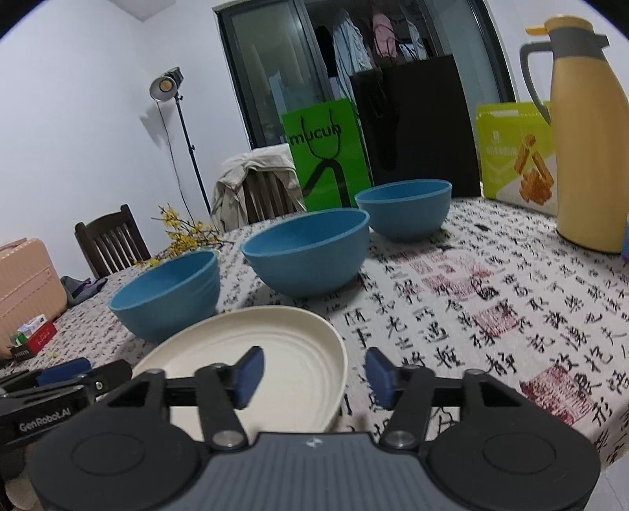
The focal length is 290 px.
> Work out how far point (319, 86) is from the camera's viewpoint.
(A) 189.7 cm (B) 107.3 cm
A
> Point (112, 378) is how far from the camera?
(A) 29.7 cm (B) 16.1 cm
B
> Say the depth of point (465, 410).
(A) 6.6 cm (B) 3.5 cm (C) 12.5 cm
A
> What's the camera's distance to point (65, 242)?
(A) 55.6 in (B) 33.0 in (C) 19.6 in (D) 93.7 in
B
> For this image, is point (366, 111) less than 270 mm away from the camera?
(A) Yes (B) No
B
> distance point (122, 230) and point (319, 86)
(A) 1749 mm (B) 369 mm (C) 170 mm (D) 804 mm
A
